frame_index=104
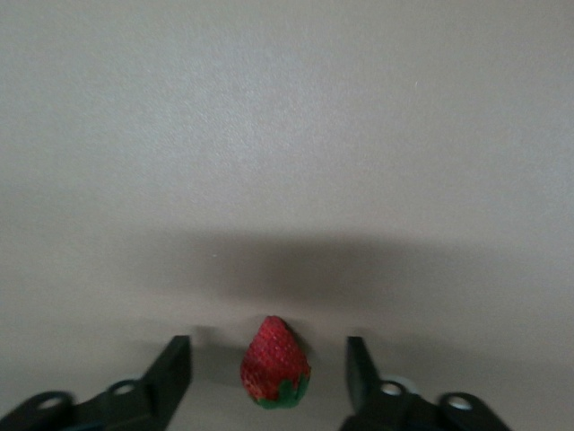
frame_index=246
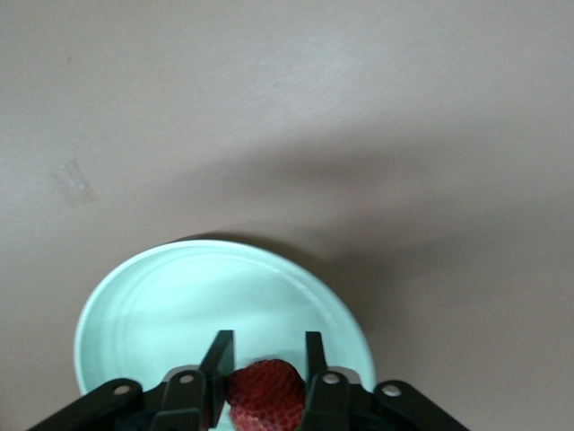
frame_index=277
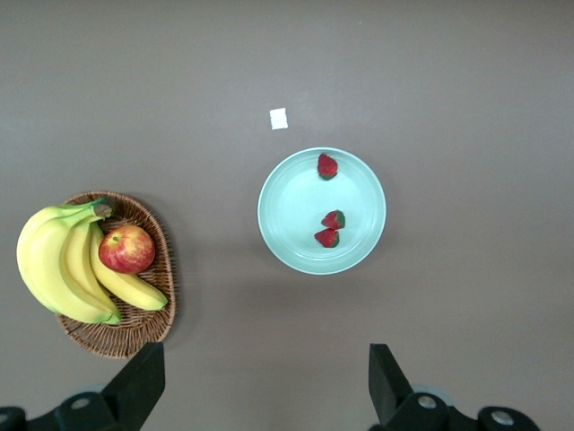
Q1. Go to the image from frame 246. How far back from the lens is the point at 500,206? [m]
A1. 0.207 meters

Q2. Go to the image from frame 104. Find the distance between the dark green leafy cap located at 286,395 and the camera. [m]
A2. 0.150 meters

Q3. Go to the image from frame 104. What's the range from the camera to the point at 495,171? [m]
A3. 0.168 meters

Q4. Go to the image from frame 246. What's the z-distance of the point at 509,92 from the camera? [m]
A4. 0.190 meters

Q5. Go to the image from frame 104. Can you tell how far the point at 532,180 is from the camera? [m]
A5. 0.169 meters

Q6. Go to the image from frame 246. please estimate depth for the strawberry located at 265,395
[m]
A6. 0.134 meters

